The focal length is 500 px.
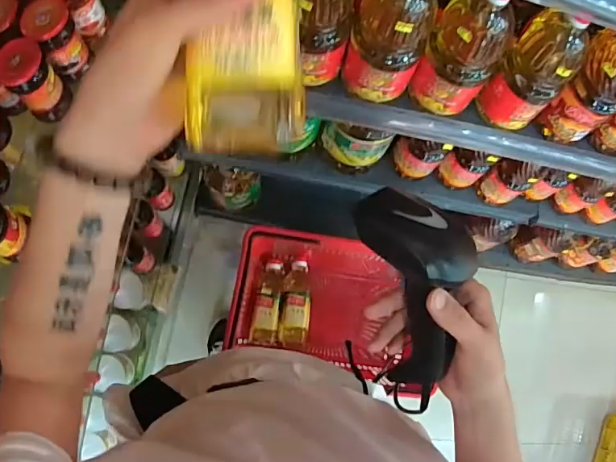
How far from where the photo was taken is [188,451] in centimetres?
35.4

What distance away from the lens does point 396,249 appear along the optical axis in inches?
14.42

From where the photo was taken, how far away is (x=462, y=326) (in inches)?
14.17

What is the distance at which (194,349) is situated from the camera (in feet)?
5.64

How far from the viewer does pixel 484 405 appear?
0.39 meters

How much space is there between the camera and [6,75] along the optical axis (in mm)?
503

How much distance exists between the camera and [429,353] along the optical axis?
0.39m

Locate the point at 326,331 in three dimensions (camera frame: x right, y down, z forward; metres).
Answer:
(0.056, 0.281, 1.373)

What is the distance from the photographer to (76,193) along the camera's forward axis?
0.27 meters

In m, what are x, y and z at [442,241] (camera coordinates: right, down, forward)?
(0.099, 0.010, 0.356)

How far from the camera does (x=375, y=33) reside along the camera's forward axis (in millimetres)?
604

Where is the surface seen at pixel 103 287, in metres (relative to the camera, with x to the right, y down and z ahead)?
(-0.149, 0.045, 0.342)
